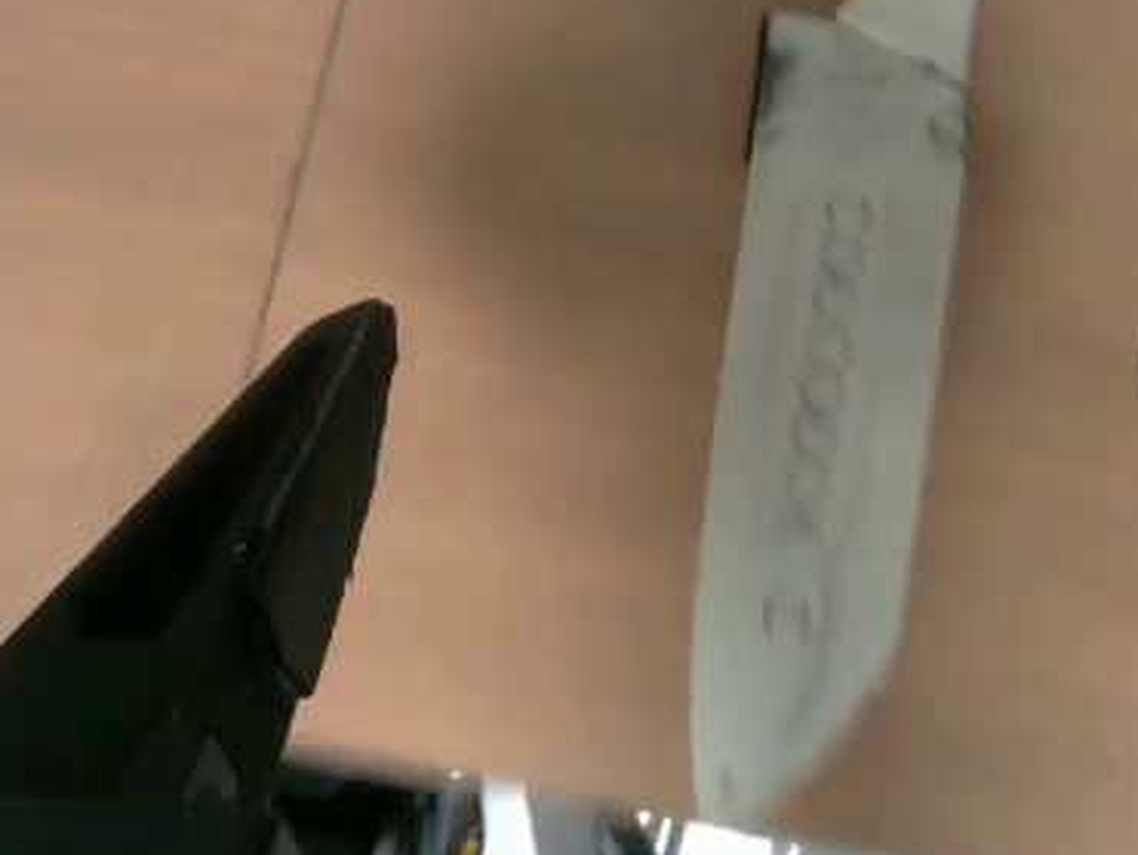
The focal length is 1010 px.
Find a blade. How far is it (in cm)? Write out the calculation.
Position in the image: (841, 395)
Opposite edges: (776, 798), (873, 38)
Size in the image = √((873 - 776)² + (798 - 38)²) = 766 px
Actual size ≈ 14.7 cm
Distance = focal length · actual size / size in the image = 1010 · 14.7 / 766 = 19.4 cm
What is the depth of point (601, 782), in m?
0.191
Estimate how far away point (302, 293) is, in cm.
20.3
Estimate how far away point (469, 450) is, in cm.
20.0
